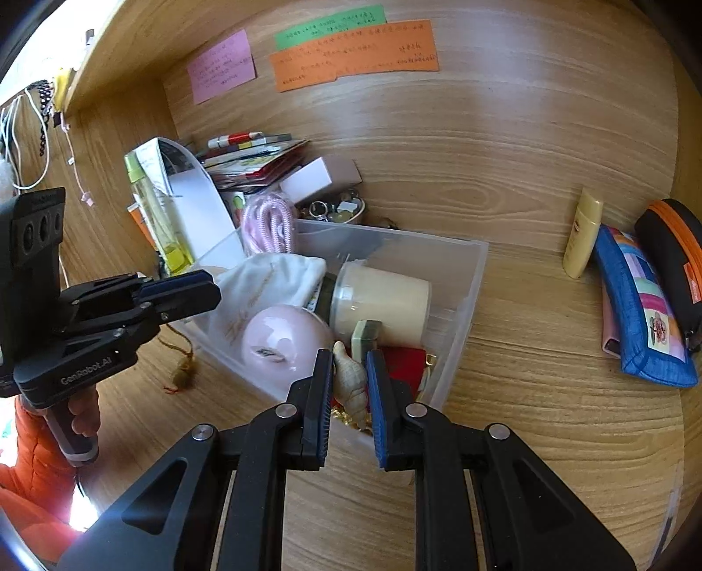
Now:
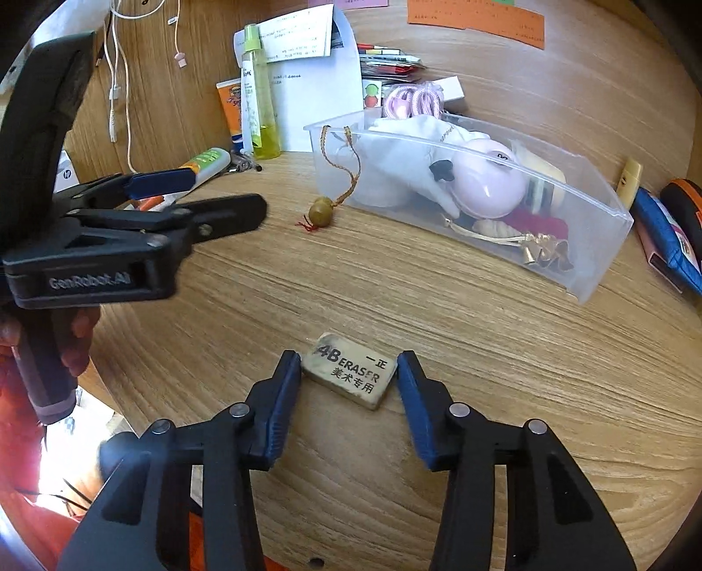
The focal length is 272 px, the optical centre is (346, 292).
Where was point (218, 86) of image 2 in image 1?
[129, 209]
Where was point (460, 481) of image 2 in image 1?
on the gripper
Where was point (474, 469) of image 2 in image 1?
on the gripper
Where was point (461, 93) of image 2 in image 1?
[329, 179]
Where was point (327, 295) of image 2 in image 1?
hidden
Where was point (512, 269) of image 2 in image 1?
hidden
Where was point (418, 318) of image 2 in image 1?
hidden
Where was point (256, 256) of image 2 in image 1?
[145, 414]
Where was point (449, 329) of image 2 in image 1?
hidden
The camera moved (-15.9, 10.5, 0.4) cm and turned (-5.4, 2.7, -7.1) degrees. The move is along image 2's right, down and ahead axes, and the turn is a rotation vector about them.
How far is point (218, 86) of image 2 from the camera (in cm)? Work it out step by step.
Same point in image 1: (129, 209)
Lens distortion: too large to triangulate
Depth by eye: about 29.5 cm
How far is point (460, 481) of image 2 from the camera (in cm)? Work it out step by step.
Same point in image 1: it moves with the camera, so can't triangulate
Depth by eye: about 4.7 cm
